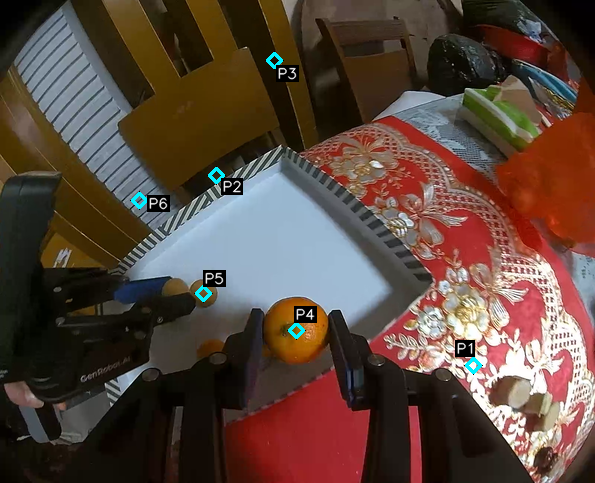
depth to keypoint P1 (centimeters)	13
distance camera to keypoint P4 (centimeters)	10
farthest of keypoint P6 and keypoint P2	keypoint P2
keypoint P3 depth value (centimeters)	47
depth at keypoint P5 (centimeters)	20
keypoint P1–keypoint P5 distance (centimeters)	25
